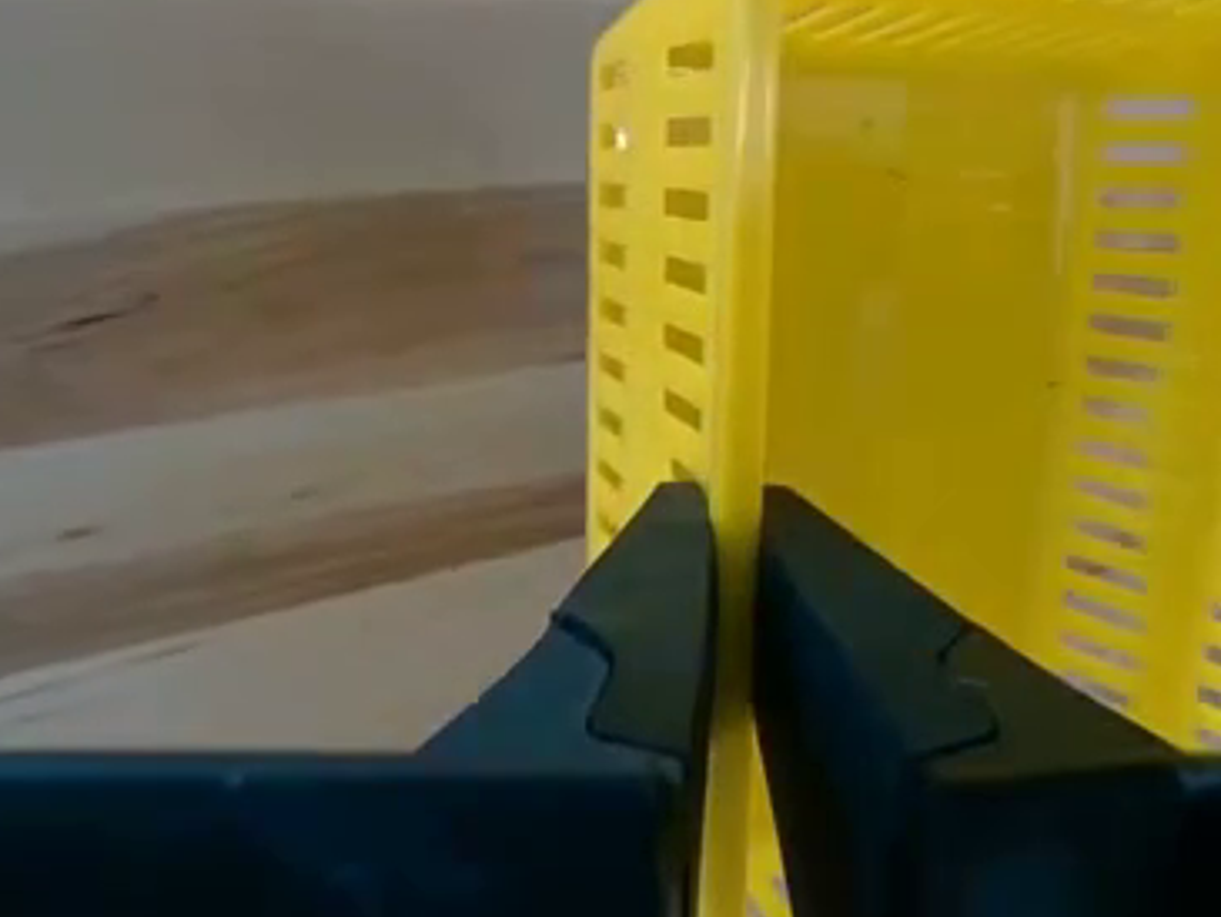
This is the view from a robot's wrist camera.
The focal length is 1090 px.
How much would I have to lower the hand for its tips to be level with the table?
15.6 centimeters
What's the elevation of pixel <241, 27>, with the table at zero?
0.0 centimeters
